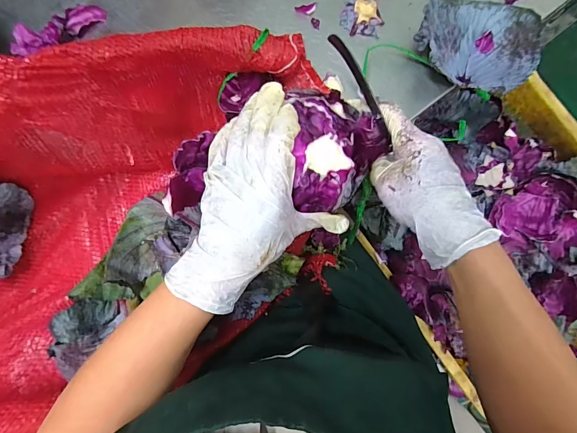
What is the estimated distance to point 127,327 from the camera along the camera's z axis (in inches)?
11.90

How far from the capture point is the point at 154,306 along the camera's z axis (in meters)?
0.295

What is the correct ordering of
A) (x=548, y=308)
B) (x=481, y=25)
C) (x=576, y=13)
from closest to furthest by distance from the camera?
(x=481, y=25), (x=548, y=308), (x=576, y=13)

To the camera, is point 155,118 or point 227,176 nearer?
point 227,176

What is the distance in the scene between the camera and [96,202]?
408 millimetres

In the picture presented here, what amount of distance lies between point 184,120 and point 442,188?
262 millimetres

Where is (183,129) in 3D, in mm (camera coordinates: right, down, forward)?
(-110, -91, 374)

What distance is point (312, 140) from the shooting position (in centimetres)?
30.3

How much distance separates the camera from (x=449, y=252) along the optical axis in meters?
0.279

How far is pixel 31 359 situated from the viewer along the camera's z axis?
39.2 cm

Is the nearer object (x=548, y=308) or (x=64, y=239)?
(x=64, y=239)

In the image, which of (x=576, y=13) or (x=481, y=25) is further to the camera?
(x=576, y=13)

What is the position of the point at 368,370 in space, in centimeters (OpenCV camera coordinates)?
(6.0, 11.5, 26.4)

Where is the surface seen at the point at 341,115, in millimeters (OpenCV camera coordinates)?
(47, -90, 313)

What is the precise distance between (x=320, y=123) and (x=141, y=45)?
16.3 cm

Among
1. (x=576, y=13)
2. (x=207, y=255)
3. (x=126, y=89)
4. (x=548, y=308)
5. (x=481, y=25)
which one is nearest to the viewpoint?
(x=207, y=255)

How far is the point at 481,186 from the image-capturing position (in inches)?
23.55

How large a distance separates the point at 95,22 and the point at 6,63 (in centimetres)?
22.2

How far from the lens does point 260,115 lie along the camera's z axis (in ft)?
0.981

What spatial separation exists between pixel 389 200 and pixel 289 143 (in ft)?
0.332

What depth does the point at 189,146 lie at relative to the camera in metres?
0.314

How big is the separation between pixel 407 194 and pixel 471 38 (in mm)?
239

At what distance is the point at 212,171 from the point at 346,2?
279 millimetres
